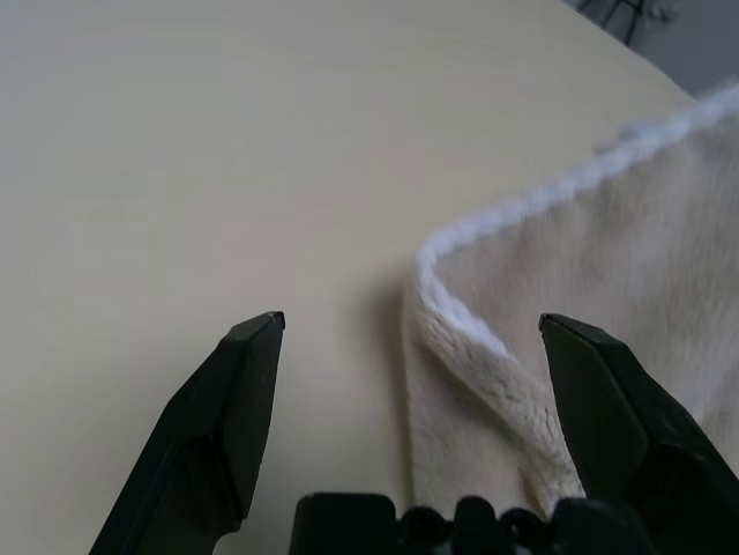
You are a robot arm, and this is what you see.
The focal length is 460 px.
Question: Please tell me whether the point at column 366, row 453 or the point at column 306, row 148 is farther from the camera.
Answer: Of the point at column 366, row 453 and the point at column 306, row 148, the one with the larger depth is the point at column 306, row 148.

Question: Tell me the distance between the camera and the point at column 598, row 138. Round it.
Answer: The camera sees the point at column 598, row 138 at a depth of 50 cm.

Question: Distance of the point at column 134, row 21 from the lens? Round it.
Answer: The camera is separated from the point at column 134, row 21 by 42 cm.

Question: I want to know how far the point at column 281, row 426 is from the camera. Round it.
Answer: In camera coordinates, the point at column 281, row 426 has a depth of 22 cm.

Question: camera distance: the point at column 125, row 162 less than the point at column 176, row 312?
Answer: no

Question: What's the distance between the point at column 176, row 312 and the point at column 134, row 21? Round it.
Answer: Measured point to point, the point at column 176, row 312 and the point at column 134, row 21 are 33 cm apart.

